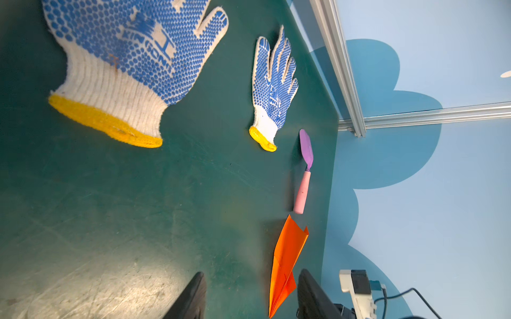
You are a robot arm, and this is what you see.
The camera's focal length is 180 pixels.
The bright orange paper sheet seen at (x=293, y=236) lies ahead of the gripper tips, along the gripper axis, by 23.8 centimetres.
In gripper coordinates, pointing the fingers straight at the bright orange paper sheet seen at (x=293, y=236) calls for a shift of 9.7 centimetres right and 22.1 centimetres down.
